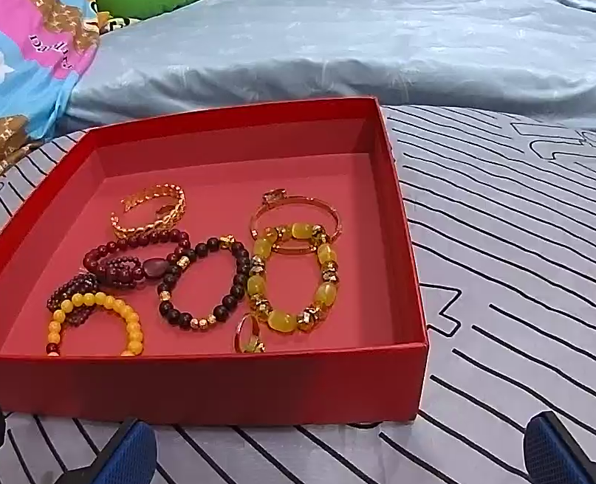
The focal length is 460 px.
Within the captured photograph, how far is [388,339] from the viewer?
20.7cm

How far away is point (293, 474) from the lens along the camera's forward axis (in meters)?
0.161

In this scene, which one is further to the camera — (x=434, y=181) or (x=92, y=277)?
(x=434, y=181)

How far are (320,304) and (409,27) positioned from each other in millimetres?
547

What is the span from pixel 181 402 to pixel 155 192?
20.9cm

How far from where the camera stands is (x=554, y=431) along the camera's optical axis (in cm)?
8.5

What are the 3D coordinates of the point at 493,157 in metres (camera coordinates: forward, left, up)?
(0.345, -0.157, 0.072)

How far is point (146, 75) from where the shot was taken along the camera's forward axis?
531 millimetres

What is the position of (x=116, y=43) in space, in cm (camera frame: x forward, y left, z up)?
(74.1, 33.7, 37.1)

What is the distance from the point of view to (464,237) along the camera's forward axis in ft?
0.864

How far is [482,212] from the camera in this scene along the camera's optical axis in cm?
28.2

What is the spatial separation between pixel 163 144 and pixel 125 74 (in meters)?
0.261

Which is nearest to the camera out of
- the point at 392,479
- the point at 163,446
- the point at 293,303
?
the point at 392,479

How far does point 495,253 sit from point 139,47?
0.652 metres

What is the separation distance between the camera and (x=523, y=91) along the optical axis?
1.480ft

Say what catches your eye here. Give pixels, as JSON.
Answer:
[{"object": "small ring", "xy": [250, 341]}]

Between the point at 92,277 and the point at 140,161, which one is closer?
the point at 92,277

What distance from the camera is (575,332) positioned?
19.5cm
